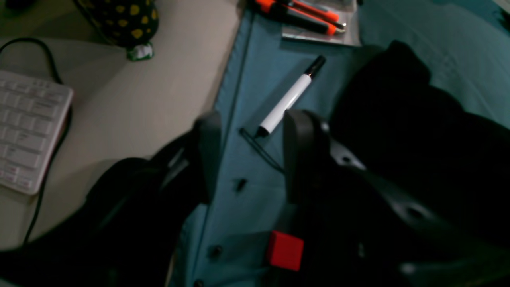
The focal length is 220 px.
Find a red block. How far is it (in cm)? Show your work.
Location: (284, 254)
Opposite edges: (268, 247), (302, 254)
Size in the image = √((302 - 268)² + (254 - 247)²) = 35 px
True size ≈ 3.5 cm
Depth = focal length × true size / size in the image = 220 × 3.5 / 35 = 22.0 cm
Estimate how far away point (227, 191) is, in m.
0.25
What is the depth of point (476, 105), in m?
0.32
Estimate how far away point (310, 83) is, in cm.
29.7
